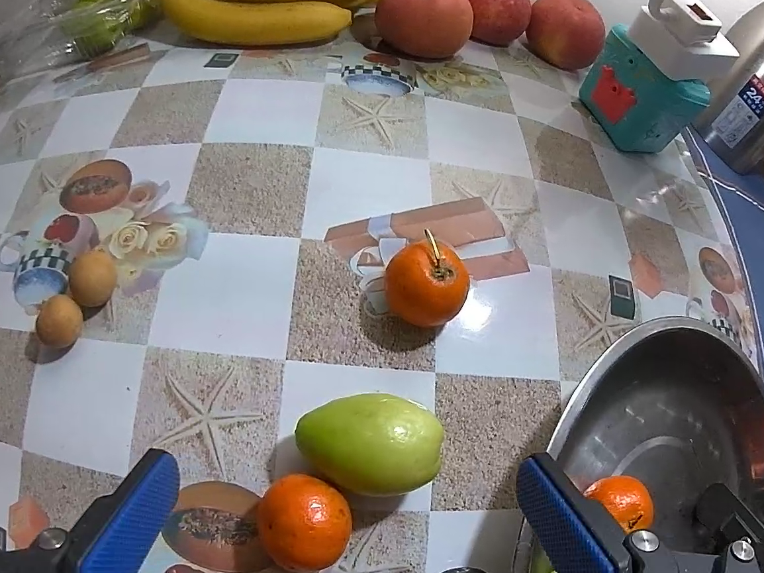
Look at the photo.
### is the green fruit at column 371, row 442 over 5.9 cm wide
No

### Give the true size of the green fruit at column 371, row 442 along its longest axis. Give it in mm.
The object referred to as the green fruit at column 371, row 442 is roughly 52 mm long.

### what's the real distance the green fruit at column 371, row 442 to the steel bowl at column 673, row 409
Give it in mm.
The direct distance between the green fruit at column 371, row 442 and the steel bowl at column 673, row 409 works out to 193 mm.

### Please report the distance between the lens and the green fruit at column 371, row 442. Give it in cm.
The green fruit at column 371, row 442 lies at roughly 14 cm from the camera.

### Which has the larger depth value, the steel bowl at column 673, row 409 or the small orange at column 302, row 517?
Measured from the camera, the farther of the steel bowl at column 673, row 409 and the small orange at column 302, row 517 is the steel bowl.

